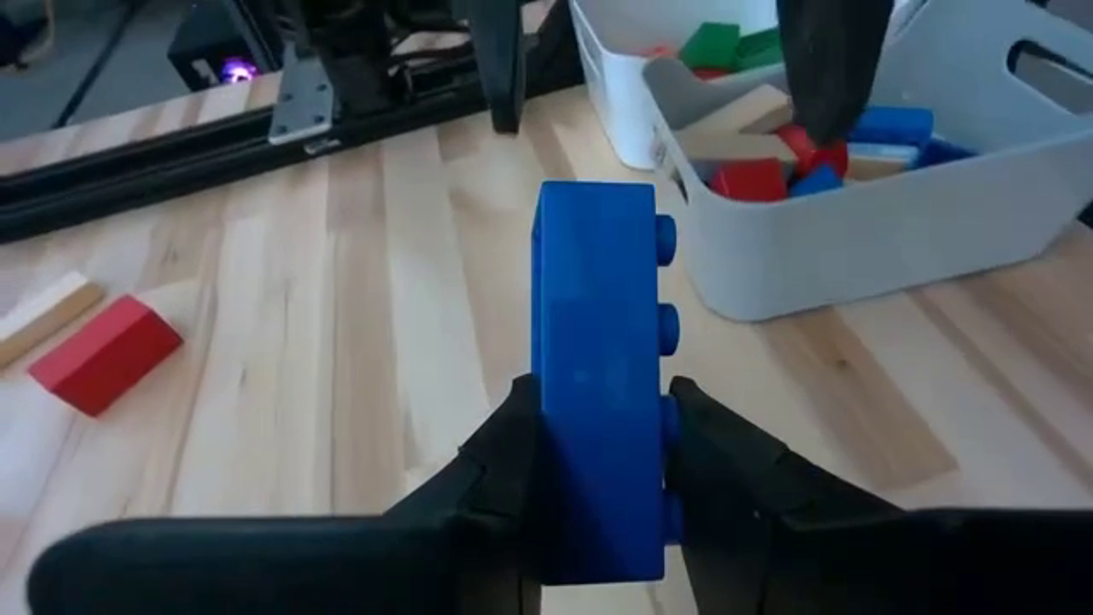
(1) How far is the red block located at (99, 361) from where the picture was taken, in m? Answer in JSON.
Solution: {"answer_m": 0.293}
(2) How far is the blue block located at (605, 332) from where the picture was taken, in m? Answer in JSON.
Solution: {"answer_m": 0.089}
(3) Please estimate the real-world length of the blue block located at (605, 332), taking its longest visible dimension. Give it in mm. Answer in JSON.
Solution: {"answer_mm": 64}
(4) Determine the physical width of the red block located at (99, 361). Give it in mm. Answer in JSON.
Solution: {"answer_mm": 40}
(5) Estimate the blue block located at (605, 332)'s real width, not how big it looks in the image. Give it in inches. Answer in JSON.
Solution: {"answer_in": 0.7}
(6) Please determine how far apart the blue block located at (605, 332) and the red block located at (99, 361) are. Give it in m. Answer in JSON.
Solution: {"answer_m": 0.324}
